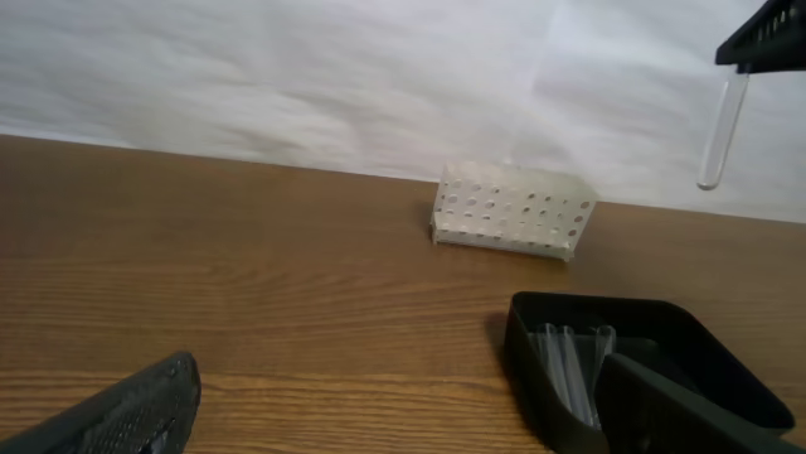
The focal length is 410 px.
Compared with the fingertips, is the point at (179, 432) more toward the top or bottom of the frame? bottom
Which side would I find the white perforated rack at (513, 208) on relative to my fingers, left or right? right
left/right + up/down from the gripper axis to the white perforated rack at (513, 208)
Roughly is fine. 118 mm to the right, then 125 mm down
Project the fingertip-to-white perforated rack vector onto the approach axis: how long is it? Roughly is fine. ~386 mm
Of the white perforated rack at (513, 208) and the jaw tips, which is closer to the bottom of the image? the jaw tips
